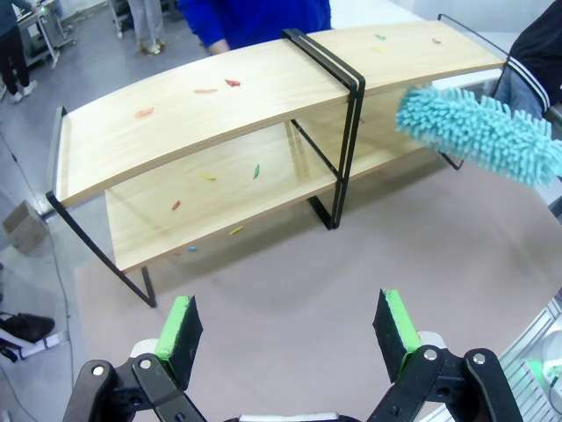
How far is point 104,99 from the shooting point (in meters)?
0.423

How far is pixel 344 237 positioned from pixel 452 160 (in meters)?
0.405

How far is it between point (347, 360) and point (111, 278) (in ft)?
1.692

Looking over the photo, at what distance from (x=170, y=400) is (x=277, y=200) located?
459 mm

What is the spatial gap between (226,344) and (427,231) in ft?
1.602

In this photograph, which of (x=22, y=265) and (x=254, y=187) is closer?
(x=254, y=187)

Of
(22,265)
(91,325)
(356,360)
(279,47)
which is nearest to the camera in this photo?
(279,47)

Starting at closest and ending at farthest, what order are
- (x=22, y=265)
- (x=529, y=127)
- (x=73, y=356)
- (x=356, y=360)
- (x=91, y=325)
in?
(x=529, y=127)
(x=356, y=360)
(x=91, y=325)
(x=73, y=356)
(x=22, y=265)

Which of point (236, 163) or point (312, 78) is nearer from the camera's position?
point (312, 78)

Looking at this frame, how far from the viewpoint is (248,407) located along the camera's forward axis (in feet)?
1.591

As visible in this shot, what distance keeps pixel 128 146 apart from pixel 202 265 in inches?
13.30

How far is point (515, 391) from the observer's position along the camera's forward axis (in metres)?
0.448

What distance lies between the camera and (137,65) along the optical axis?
255.4 cm

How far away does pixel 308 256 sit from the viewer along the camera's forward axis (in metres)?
0.644

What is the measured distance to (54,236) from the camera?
1647 millimetres

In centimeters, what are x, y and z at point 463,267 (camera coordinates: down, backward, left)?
(11.4, -61.3, -39.9)

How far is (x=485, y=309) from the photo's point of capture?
55.7 cm

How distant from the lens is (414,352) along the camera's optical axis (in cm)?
9.1

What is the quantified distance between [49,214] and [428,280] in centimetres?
217.9

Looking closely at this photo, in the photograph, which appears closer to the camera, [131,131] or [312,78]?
[131,131]

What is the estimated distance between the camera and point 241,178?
1.828 ft

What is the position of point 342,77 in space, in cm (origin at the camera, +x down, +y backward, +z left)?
(-18.5, -39.7, -8.2)

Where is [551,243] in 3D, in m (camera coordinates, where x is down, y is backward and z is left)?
(0.073, -0.627, -0.724)
